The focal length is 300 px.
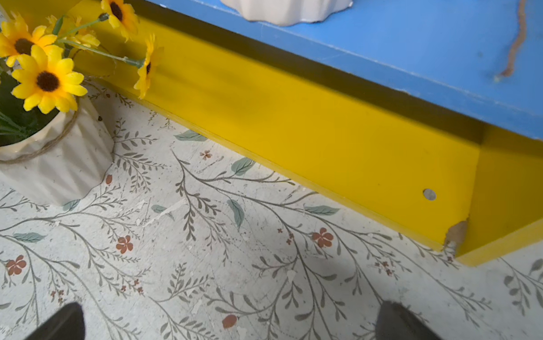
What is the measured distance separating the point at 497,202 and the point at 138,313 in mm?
271

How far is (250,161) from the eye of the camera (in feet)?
0.960

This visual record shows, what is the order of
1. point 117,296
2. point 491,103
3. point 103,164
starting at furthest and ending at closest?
1. point 103,164
2. point 117,296
3. point 491,103

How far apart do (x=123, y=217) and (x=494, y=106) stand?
0.868 feet

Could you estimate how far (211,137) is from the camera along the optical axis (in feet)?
0.975

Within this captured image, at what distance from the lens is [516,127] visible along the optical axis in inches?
5.96

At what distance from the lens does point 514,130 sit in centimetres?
15.3

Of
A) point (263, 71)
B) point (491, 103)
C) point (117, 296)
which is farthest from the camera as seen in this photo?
point (263, 71)

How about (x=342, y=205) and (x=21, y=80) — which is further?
(x=342, y=205)

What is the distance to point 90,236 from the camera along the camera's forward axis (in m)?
0.248

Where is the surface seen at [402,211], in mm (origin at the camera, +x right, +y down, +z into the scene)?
(106, 31, 267)

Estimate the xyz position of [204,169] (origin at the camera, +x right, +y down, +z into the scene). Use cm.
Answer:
(-6.6, -0.1, 28.5)

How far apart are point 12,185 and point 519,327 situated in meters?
0.394

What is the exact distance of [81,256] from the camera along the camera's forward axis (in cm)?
24.0

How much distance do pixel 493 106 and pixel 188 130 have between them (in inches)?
9.61

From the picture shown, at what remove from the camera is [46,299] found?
0.223 metres

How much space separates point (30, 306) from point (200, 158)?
0.572 ft

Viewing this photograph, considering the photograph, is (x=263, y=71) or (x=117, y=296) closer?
(x=117, y=296)

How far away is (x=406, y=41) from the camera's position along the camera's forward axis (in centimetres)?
16.4

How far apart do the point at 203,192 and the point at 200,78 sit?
128 millimetres

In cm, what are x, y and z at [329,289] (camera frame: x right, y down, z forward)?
(4.2, 8.4, 24.4)

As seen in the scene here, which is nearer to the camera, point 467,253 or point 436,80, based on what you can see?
point 436,80

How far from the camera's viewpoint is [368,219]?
27.3 cm
